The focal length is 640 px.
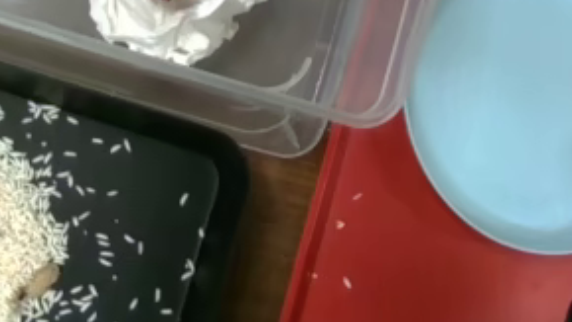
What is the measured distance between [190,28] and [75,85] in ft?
0.215

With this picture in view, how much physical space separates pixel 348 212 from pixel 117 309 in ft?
0.446

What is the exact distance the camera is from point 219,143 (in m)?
0.331

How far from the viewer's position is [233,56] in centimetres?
35.6

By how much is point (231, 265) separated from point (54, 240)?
0.310 feet

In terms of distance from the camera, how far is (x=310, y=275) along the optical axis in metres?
0.362

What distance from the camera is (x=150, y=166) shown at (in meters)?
0.343

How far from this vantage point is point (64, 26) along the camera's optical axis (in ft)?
1.089

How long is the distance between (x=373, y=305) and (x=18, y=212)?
0.653 feet

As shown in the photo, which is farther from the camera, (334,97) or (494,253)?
(494,253)

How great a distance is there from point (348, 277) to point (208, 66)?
14.1 centimetres

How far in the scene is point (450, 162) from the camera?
385 millimetres

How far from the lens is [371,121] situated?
270mm

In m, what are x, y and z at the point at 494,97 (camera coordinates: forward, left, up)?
(0.393, -0.126, 0.039)

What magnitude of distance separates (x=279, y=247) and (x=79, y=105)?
5.22 inches

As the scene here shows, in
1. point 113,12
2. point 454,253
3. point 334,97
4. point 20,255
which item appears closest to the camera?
point 113,12

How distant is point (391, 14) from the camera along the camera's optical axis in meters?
0.307

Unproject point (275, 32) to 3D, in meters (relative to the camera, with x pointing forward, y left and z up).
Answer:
(0.362, 0.006, 0.073)

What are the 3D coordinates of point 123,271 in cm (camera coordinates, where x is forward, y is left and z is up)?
(33.7, 8.5, -5.7)

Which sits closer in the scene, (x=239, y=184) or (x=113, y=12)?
(x=113, y=12)

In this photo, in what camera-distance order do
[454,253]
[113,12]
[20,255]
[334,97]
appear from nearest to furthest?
[113,12] < [20,255] < [334,97] < [454,253]

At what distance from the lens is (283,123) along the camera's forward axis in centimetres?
36.0

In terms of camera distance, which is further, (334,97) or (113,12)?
(334,97)
